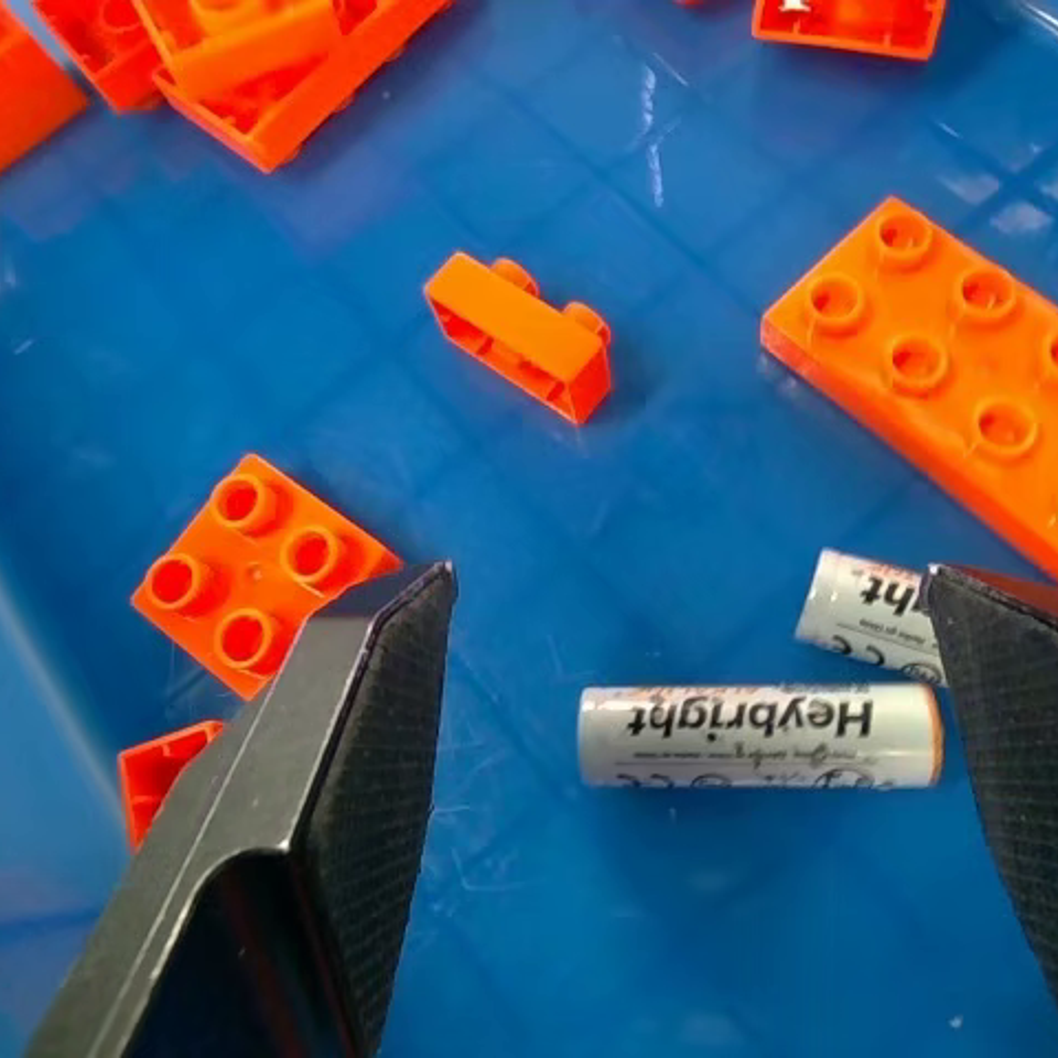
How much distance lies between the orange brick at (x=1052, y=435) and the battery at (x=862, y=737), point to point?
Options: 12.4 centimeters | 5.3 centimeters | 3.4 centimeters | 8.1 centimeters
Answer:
5.3 centimeters
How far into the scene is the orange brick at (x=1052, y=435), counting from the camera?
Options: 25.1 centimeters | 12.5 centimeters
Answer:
12.5 centimeters
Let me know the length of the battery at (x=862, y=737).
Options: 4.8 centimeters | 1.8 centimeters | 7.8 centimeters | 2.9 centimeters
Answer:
4.8 centimeters
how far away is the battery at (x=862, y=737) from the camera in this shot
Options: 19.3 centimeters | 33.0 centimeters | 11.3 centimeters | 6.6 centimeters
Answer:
11.3 centimeters
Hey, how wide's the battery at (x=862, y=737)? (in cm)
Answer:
1.3 centimeters
